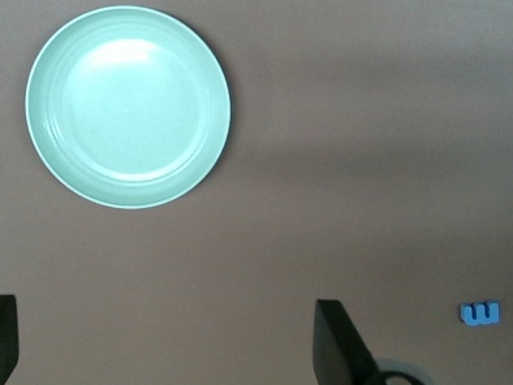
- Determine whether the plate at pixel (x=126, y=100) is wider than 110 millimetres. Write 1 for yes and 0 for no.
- 1
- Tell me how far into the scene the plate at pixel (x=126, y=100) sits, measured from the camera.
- 0.509 metres
